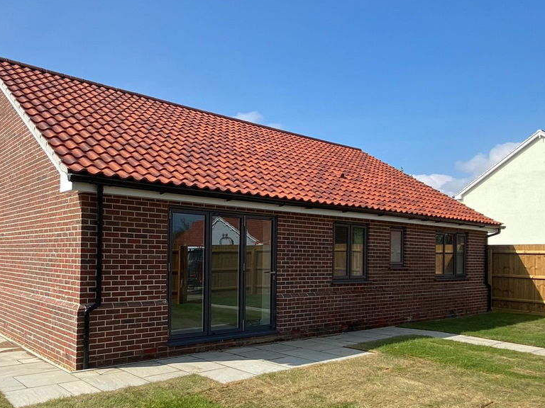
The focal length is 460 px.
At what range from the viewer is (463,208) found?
15.3m

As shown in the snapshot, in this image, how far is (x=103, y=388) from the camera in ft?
16.7

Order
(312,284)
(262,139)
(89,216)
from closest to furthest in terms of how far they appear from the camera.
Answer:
(89,216), (312,284), (262,139)

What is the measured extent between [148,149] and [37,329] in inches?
141

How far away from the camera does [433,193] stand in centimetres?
1544

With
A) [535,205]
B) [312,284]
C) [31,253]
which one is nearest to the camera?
[31,253]

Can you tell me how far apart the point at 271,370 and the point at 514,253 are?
37.5ft

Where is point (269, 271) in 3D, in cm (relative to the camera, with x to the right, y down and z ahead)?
(-13, 129, 863)

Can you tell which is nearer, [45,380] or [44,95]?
[45,380]

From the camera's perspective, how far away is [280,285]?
28.9 ft

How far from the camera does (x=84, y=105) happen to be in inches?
346

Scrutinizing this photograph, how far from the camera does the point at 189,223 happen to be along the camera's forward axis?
7.56 metres

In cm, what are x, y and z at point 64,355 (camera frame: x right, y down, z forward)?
(-298, 218, 605)

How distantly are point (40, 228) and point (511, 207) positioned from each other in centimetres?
2371

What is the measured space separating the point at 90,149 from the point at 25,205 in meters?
2.37

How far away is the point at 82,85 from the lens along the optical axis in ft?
32.6

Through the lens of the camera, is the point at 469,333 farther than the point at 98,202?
Yes

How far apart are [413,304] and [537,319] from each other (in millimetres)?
3733

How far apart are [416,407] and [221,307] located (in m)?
3.77

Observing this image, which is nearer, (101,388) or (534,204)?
(101,388)

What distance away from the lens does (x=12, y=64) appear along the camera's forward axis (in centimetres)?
941

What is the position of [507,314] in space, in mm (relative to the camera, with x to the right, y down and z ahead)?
(6538, 3295, 14401)

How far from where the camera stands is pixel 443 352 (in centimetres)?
822
